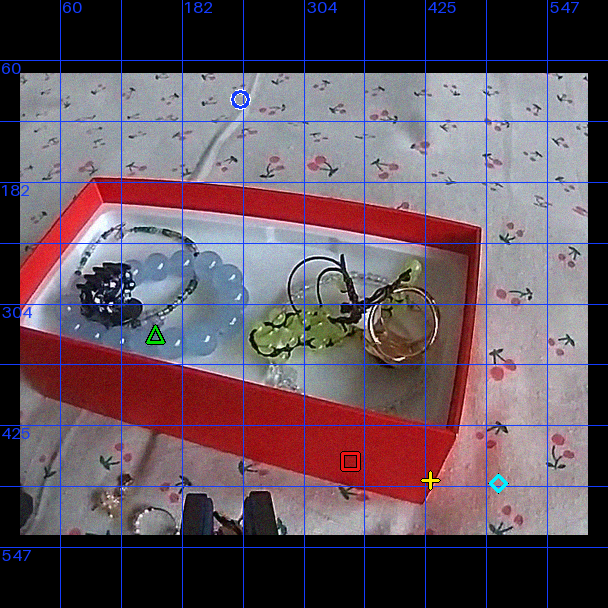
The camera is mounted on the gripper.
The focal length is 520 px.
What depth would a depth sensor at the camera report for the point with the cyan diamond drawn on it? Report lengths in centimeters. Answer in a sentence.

The camera's distance to the point with the cyan diamond drawn on it comes out to 17.6 centimeters.

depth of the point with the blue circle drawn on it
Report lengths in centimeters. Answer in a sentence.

The z-distance from the camera to the point with the blue circle drawn on it is 36.5 centimeters.

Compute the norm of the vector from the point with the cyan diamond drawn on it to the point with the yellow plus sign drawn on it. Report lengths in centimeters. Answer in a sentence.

The direct distance between the point with the cyan diamond drawn on it and the point with the yellow plus sign drawn on it works out to 3.5 centimeters.

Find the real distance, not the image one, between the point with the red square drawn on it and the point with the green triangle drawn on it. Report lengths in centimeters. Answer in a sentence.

A straight line from the point with the red square drawn on it to the point with the green triangle drawn on it would be 8.3 centimeters long.

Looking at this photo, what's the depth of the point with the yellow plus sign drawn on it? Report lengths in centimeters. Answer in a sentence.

Relative to the camera, the point with the yellow plus sign drawn on it sits at a depth of 16.3 centimeters.

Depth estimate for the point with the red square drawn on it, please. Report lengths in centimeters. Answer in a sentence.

Measured from the camera, the point with the red square drawn on it is 16.9 centimeters away.

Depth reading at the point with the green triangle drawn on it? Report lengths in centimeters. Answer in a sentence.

The camera is separated from the point with the green triangle drawn on it by 18.5 centimeters.

